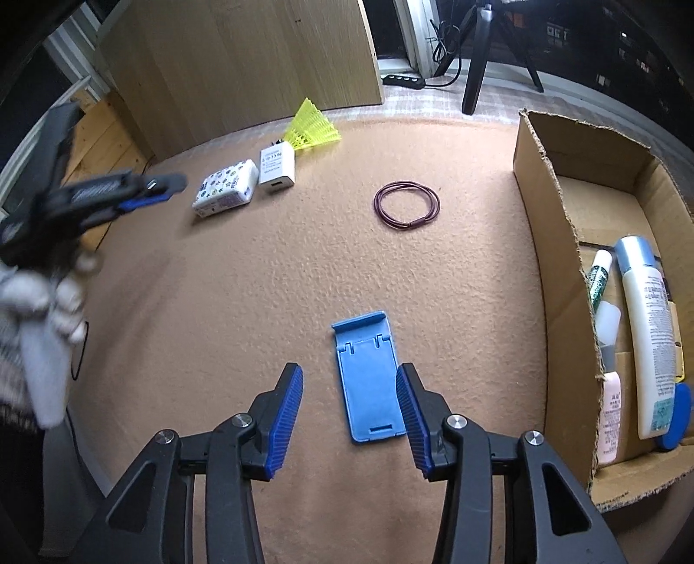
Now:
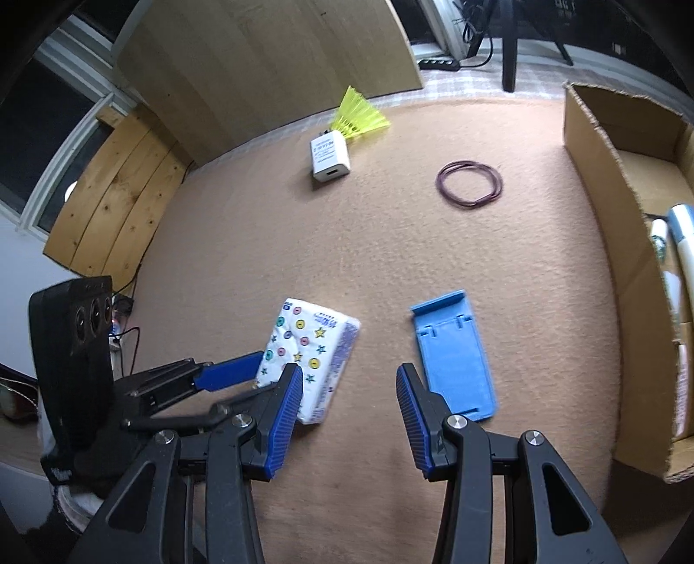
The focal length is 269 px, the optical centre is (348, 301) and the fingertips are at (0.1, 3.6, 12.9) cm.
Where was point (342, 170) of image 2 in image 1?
[287, 182]
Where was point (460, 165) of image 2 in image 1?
[400, 185]
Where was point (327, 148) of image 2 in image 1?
[275, 159]
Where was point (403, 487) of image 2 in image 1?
[322, 494]
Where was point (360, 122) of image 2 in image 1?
[312, 134]
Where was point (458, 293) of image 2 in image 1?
[379, 313]
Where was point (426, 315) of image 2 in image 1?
[346, 332]
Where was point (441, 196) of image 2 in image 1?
[376, 216]
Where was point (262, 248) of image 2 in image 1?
[204, 254]
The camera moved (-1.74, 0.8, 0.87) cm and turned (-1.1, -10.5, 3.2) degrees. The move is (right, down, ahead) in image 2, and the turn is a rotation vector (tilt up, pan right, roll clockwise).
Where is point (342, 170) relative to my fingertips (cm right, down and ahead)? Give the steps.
In image 1: (287, 182)
Lens distortion: too large to triangulate
Depth ≈ 24.8 cm
Right of the camera ≈ -0.6 cm
Down from the camera ≈ -13.2 cm
From the fingertips = (right, down, depth) - fingertips = (-0.6, -13.2, 24.8) - (0.1, 3.6, 12.9) = (-0.7, -16.8, 11.9) cm
Between the fingers? no
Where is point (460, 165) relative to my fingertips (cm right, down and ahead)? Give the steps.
In image 1: (400, 185)
Lens distortion: too large to triangulate
Depth ≈ 19.4 cm
Right of the camera ≈ 9.5 cm
Down from the camera ≈ -11.6 cm
From the fingertips = (right, down, depth) - fingertips = (9.5, -11.6, 19.4) - (0.1, 3.6, 12.9) = (9.4, -15.2, 6.5) cm
Between the fingers? no
